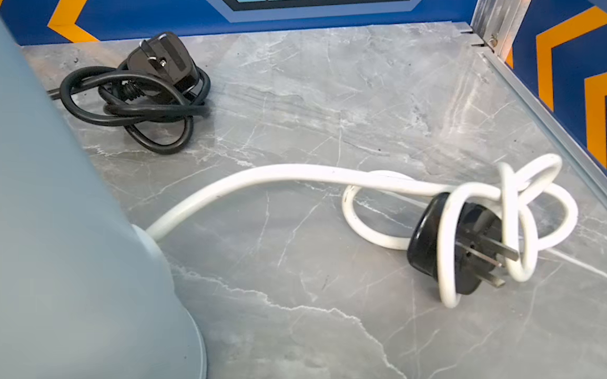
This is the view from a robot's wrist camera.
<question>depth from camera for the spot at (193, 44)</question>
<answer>377 mm</answer>
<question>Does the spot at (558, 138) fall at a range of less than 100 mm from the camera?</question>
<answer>Nope</answer>
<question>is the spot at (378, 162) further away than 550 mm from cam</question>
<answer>Nope</answer>
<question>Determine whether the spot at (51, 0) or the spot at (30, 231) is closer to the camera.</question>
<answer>The spot at (30, 231)</answer>
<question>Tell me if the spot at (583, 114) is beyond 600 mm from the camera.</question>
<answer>Nope</answer>
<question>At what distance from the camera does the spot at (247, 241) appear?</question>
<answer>214 mm</answer>
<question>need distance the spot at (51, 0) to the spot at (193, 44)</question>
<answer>152 mm</answer>
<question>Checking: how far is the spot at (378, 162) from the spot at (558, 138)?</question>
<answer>156 mm</answer>
